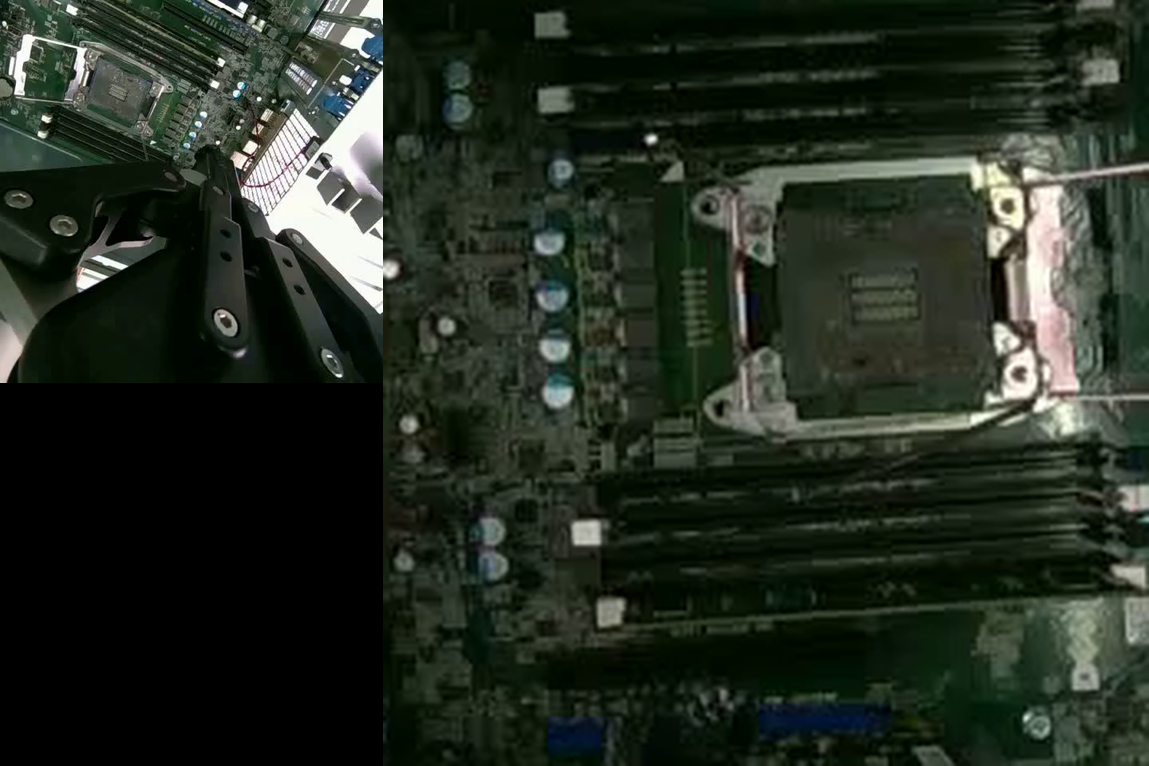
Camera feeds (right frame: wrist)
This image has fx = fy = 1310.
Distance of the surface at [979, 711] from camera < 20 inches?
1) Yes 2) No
1
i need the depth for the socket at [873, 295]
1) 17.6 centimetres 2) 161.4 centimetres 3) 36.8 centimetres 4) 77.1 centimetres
3
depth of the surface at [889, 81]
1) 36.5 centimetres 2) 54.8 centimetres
1
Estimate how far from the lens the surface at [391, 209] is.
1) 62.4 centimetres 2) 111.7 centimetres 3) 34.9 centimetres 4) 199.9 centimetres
3
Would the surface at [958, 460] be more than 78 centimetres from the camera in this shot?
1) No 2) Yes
1
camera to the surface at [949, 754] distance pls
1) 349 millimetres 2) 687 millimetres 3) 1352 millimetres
1
